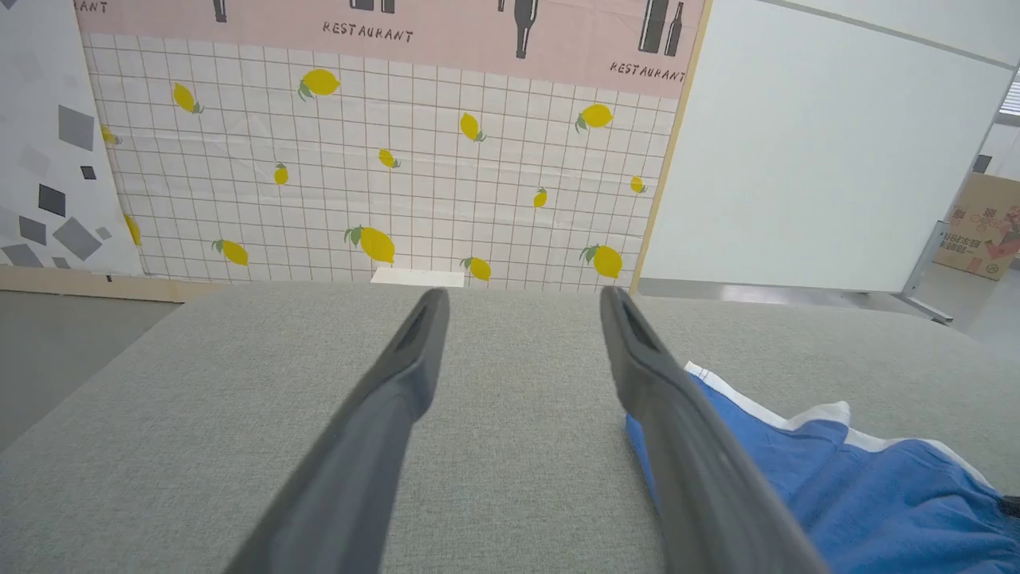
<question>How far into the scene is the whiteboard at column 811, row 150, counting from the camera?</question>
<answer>~44.3 inches</answer>
